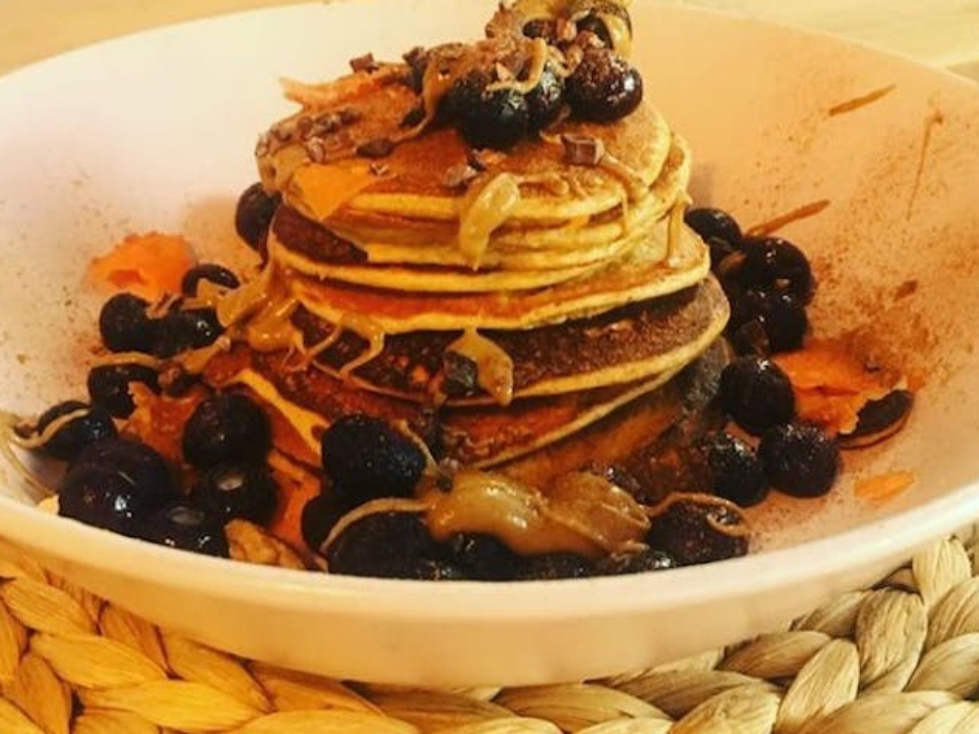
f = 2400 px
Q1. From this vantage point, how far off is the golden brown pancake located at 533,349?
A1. 0.500 meters.

